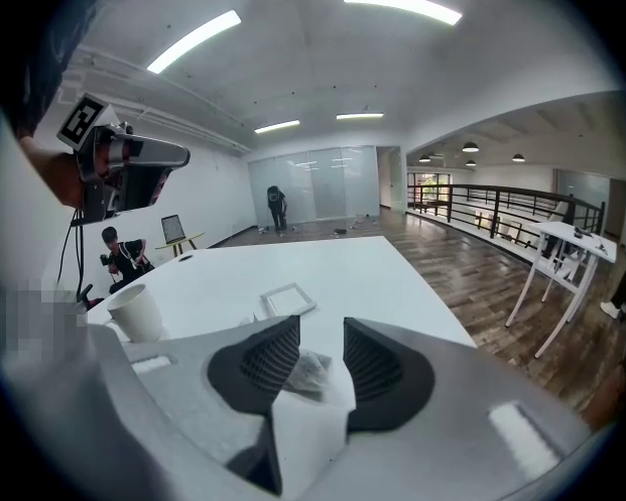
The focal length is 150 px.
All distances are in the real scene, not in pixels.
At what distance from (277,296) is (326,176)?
4.64 metres

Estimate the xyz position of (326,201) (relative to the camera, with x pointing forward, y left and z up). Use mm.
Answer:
(4538, -396, 1516)

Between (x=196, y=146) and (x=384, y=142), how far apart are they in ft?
16.22

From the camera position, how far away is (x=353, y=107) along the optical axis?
10.560 ft

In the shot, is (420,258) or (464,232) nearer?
(420,258)

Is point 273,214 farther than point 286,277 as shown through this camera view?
Yes

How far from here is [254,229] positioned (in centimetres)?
474.0

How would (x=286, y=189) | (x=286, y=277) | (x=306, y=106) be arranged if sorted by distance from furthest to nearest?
(x=286, y=189), (x=306, y=106), (x=286, y=277)

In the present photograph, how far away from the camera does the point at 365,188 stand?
4266 mm

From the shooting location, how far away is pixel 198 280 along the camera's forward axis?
0.34 metres

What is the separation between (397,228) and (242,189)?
4459mm

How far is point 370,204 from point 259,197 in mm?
3529

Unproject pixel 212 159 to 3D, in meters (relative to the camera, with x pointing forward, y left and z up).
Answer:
(3.095, 2.521, 2.213)

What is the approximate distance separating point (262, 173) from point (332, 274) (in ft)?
16.53

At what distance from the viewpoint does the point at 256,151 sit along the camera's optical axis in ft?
13.63

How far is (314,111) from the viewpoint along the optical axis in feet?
11.12

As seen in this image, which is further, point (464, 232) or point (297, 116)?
point (297, 116)

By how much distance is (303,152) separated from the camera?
407.2 centimetres

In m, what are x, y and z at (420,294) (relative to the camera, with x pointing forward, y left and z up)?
(0.209, -0.172, -0.073)

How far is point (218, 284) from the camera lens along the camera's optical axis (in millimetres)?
317

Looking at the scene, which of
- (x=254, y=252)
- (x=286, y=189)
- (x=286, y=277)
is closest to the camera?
(x=286, y=277)

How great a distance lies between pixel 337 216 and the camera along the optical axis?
466.8 centimetres

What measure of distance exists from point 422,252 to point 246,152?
5318 millimetres
